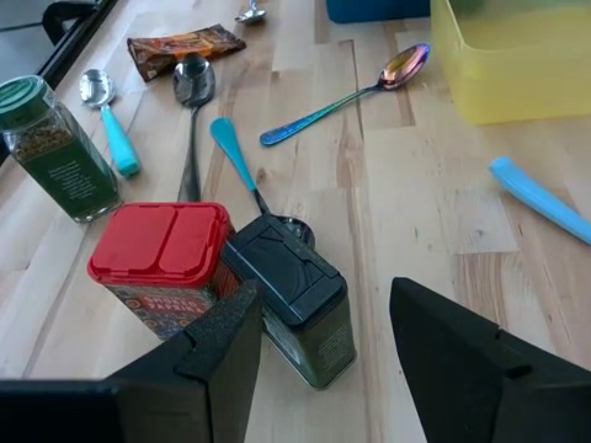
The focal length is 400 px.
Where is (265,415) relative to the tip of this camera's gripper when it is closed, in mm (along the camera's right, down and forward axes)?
(-25, 83, 100)

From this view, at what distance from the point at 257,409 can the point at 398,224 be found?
5.77 inches

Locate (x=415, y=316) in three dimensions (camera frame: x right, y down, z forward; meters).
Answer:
(0.026, 0.021, 0.087)

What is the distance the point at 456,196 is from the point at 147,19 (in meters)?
0.51

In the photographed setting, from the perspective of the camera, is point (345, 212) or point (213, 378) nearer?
point (213, 378)

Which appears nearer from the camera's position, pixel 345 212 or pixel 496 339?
pixel 496 339

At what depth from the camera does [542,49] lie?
0.861 ft

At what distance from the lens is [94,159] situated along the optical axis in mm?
299

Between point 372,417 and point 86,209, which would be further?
point 86,209

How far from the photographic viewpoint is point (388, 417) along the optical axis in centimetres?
20.0

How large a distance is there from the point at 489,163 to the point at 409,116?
0.08 metres

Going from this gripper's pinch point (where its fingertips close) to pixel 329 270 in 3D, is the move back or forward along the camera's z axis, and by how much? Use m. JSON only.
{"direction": "forward", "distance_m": 0.055}

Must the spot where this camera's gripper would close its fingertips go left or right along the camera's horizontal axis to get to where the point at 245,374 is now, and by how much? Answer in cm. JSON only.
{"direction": "left", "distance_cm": 1.9}

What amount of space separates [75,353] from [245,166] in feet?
0.59

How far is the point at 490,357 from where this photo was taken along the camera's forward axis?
63mm

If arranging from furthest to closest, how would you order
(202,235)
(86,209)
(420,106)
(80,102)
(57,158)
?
(80,102) → (420,106) → (86,209) → (57,158) → (202,235)

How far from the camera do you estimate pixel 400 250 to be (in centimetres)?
25.9

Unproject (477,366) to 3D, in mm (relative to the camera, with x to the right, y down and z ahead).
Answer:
(29, 23, 64)

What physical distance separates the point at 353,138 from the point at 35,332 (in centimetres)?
27.7

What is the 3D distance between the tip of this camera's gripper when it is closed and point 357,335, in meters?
0.13

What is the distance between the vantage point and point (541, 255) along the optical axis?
9.49 inches

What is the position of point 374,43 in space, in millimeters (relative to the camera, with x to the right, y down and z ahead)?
(84, -187, 421)

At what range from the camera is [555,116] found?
0.31m

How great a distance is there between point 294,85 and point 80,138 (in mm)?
205

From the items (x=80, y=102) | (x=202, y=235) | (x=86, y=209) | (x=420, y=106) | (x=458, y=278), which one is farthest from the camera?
(x=80, y=102)

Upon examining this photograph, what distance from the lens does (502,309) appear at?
22.4 centimetres

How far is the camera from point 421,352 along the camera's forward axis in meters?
0.09
